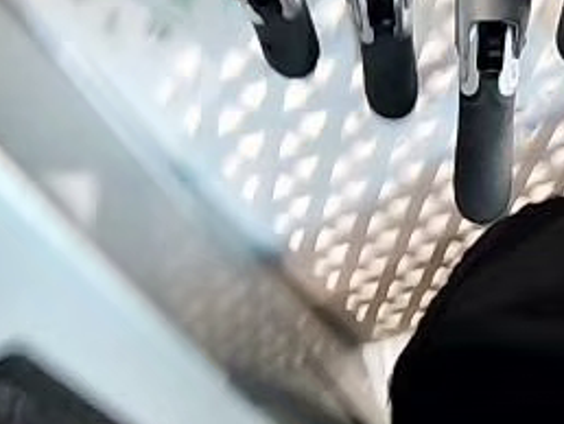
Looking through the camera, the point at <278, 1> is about 5.8 inches away.
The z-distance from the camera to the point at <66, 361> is 8.3 inches.
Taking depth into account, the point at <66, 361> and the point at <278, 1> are 4.8 inches apart.
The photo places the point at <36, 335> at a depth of 8.0 inches.
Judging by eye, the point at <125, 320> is 8.1 inches from the camera.
